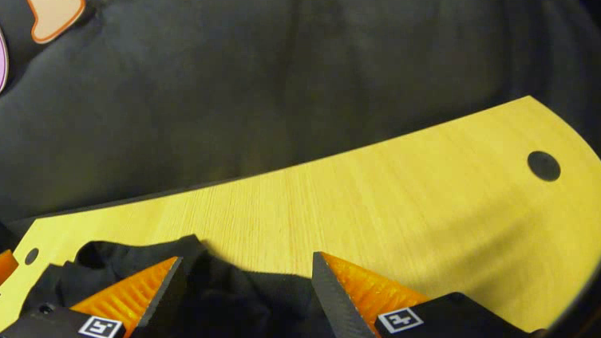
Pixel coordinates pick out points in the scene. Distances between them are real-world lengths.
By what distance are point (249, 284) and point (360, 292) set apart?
122 millimetres

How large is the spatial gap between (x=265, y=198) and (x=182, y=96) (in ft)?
0.642

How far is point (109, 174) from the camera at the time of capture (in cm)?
36.0

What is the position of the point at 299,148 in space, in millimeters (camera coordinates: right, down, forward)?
(0, -36, 406)

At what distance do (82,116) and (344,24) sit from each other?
42.0cm

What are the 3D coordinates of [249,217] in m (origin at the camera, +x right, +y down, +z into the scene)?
(-0.053, 0.058, 0.272)

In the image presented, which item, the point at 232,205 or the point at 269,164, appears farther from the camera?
the point at 269,164

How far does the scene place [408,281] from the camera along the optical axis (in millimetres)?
174

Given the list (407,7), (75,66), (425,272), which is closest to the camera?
(425,272)

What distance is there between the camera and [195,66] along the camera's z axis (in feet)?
0.997

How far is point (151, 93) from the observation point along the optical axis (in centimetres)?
30.8

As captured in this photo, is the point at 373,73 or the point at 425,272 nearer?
the point at 425,272

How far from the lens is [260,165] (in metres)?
0.409

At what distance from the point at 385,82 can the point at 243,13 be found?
0.232m

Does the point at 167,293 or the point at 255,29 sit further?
the point at 255,29

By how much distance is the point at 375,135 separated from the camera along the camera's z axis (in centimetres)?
41.6

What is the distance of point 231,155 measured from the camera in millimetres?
391

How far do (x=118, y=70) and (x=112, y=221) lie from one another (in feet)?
0.842

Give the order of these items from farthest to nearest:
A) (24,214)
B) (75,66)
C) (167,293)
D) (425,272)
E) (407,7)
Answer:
1. (24,214)
2. (407,7)
3. (75,66)
4. (425,272)
5. (167,293)

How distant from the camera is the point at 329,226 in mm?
240

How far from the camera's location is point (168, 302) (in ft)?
0.317

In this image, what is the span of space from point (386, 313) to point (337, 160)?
251 millimetres

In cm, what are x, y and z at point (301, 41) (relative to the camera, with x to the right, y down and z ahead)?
(1.0, -19.2, 31.8)
